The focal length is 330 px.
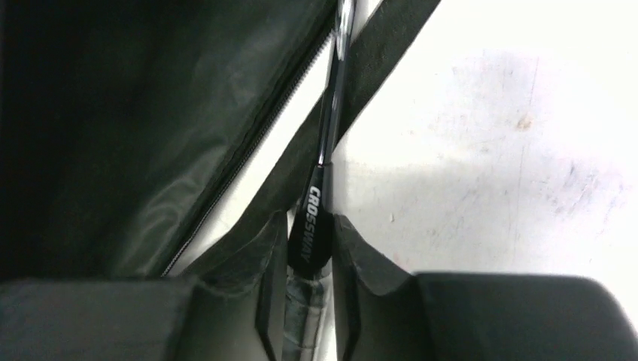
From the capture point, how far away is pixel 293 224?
0.144 m

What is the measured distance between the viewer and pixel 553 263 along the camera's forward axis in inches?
4.92

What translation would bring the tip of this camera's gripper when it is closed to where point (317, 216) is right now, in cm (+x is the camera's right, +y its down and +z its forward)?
(0.3, -0.3, -1.2)

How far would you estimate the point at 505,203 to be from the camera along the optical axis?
124mm

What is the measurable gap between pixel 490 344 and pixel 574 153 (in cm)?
11.4

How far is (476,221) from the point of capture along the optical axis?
0.426 ft

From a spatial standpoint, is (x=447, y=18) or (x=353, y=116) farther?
(x=353, y=116)

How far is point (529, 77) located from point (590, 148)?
0.106 feet

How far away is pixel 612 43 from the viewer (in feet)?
0.330

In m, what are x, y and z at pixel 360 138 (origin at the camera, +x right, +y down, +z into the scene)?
(0.018, -0.017, 0.135)

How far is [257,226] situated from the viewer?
165 millimetres

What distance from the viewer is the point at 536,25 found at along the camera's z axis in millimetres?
105

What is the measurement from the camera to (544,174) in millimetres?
117

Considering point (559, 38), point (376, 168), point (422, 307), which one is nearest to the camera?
point (422, 307)

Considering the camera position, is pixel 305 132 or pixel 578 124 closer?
pixel 578 124

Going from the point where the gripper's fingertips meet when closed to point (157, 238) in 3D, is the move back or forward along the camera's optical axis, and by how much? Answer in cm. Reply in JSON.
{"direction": "forward", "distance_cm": 3.9}

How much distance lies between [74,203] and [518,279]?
23.8cm

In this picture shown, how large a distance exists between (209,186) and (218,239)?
3.0cm

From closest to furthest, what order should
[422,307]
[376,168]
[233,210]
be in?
[422,307], [376,168], [233,210]

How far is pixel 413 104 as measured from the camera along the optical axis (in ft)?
0.408

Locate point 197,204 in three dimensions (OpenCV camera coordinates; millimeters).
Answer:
(-63, 13, 172)

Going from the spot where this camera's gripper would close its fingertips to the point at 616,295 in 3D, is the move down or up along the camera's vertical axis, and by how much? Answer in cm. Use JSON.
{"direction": "down", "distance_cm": 2.5}

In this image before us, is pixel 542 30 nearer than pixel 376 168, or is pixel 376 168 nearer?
pixel 542 30

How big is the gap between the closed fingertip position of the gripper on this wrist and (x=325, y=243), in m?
0.014

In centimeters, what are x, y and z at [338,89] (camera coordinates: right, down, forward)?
(0.8, -3.5, 12.8)

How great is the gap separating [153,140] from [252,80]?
0.218 feet
